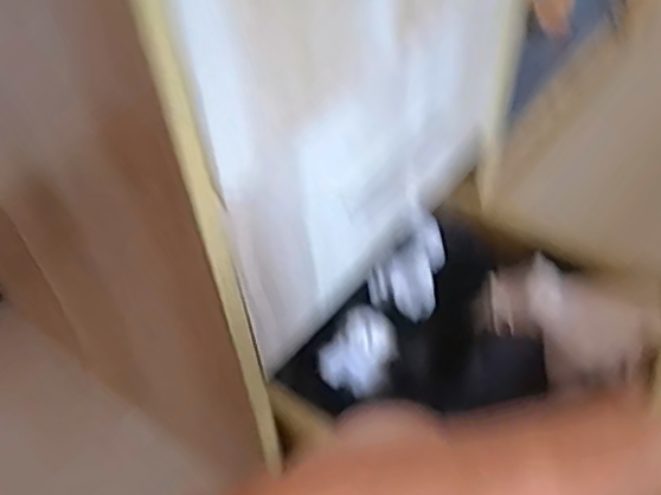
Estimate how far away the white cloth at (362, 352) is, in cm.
62.2
